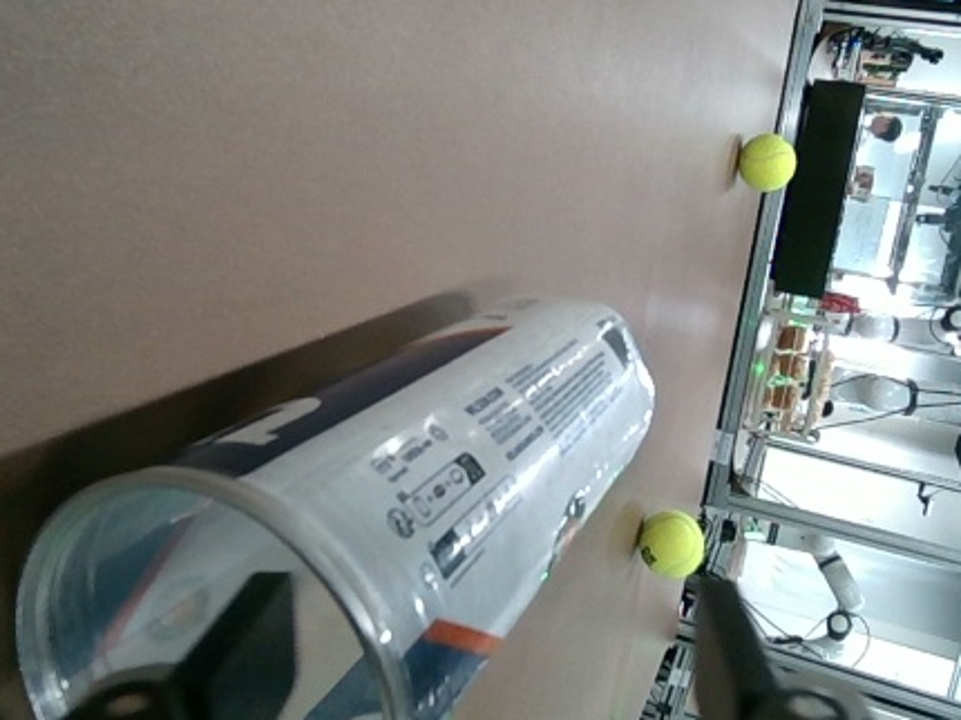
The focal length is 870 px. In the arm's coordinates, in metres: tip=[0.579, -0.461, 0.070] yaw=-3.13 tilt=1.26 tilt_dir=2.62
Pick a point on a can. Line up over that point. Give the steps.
Can: at (416, 493)
Spot straight below the gripper: (472, 634)
Offset right in the picture ≈ 0.009 m (measured in the arm's xy plane; from this camera angle, the point appears left of the landing spot)
Offset up in the picture ≈ 0.025 m
Picture right, in the arm's axes = (cos(yaw), sin(yaw)) = (cos(-3.13), sin(-3.13)) = (-1.000, -0.012)
Picture up, in the arm's axes = (-sin(yaw), cos(yaw)) = (0.012, -1.000)
Move = offset right × picture right + offset up × picture up = 0.009 × (-1.000, -0.012) + 0.025 × (0.012, -1.000) = (-0.009, -0.025) m
Target = tip + move = (0.579, -0.461) + (-0.009, -0.025) = (0.570, -0.486) m
Length of the move = √((-0.009)² + (-0.025)²) = 0.027 m
Lined up already (within 0.02 m)? 0.027 ≥ 0.02, so no
